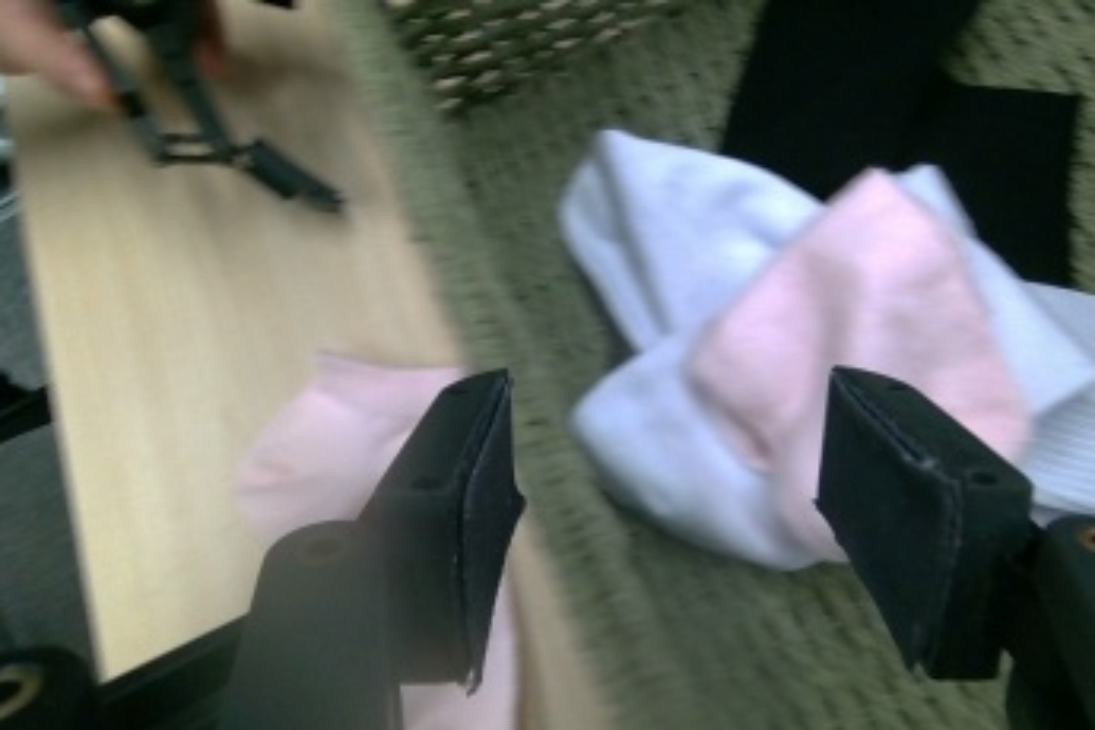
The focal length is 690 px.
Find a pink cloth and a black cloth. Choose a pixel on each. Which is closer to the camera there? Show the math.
Pink cloth: pixel (864, 299), depth ≈ 18.1 cm
Black cloth: pixel (849, 103), depth ≈ 23.5 cm
Comparison: 18.1 < 23.5
Answer: pink cloth
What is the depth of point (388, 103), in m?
0.156
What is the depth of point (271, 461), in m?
0.262
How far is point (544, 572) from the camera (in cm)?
23.3
